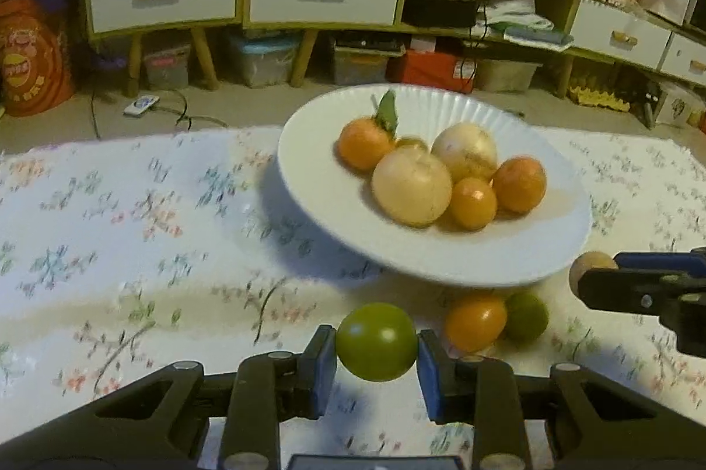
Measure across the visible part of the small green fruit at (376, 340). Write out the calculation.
True span ≈ 2.8 cm
Endpoints: (376, 302), (376, 382)
Span in the image = 382 − 302 = 80 px
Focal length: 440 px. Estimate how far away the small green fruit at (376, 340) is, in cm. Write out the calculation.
Distance = focal length × true span ÷ span in the image = 440 × 2.8 ÷ 80 = 15.4 cm
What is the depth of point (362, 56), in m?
1.08
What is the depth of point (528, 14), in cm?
109.0
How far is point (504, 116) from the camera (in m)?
0.34
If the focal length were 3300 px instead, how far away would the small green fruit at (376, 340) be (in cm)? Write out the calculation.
Distance = focal length × true span ÷ span in the image = 3300 × 2.8 ÷ 80 = 115.5 cm
